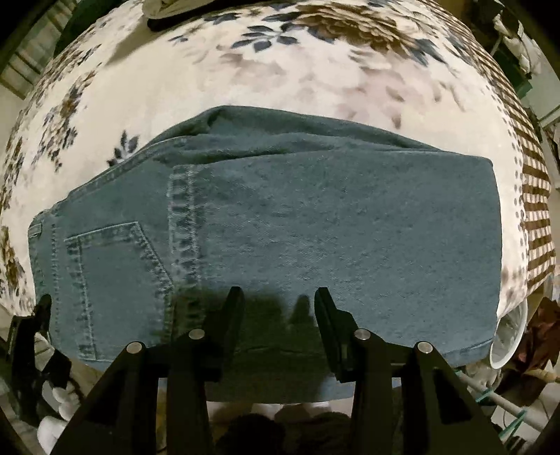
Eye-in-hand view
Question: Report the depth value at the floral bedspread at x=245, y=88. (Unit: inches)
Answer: ~6.5 inches

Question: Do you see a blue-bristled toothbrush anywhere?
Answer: no

